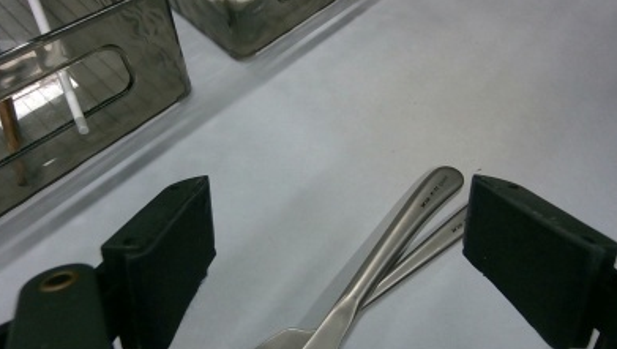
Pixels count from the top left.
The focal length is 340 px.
* **distance camera to the point at (306, 127):** 8.6 inches.
* **the point at (155, 240) depth from viewpoint:** 2.6 inches.
* **camera range to the point at (392, 111):** 9.1 inches.
* **the point at (275, 0) depth estimate:** 8.5 inches.
* **more remote of the point at (579, 311) and the point at (297, 60):** The point at (297, 60).
* **the point at (306, 127) → the point at (579, 311) length:** 6.8 inches.
* **depth to the point at (188, 292):** 3.2 inches.
